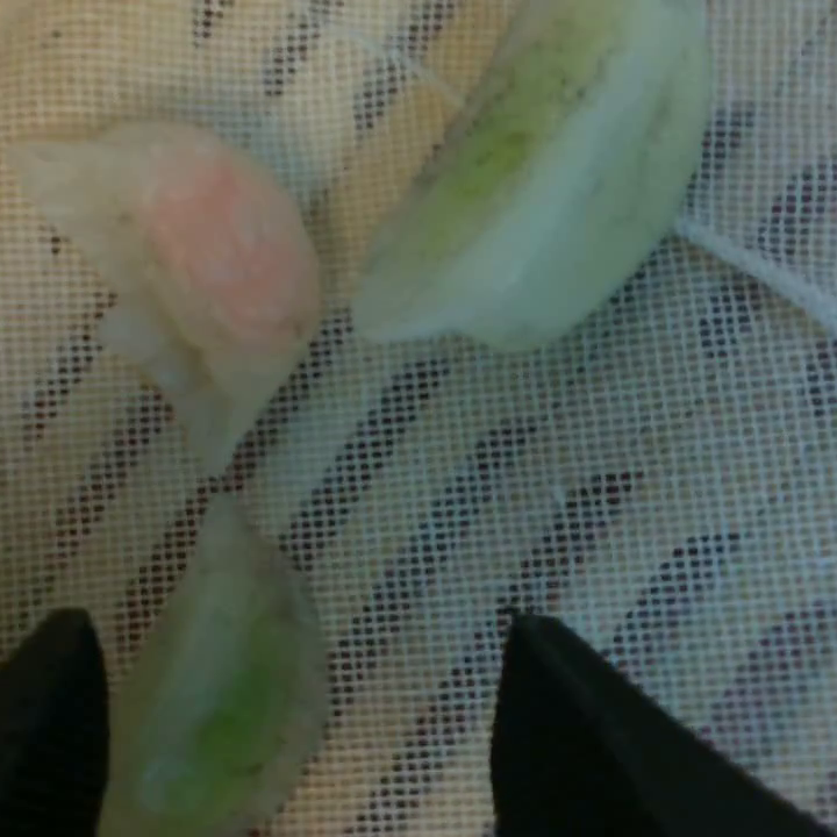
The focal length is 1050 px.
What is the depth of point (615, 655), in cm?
13.0
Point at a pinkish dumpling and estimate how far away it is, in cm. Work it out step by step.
Position in the image: (173, 210)
Edges: (121, 125), (265, 401)
Apparent size = sqrt((265 - 121)**2 + (401 - 125)**2) = 311 px
Actual size ~ 4.2 cm
Distance = focal length * actual size / apparent size = 1050 * 4.2 / 311 = 14.2 cm
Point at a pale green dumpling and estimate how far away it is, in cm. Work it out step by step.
Position in the image: (220, 701)
Edges: (141, 655), (319, 742)
Apparent size = sqrt((319 - 141)**2 + (742 - 655)**2) = 198 px
Actual size ~ 2.5 cm
Distance = focal length * actual size / apparent size = 1050 * 2.5 / 198 = 13.3 cm
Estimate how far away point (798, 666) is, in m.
0.127
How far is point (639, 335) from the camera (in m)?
0.135
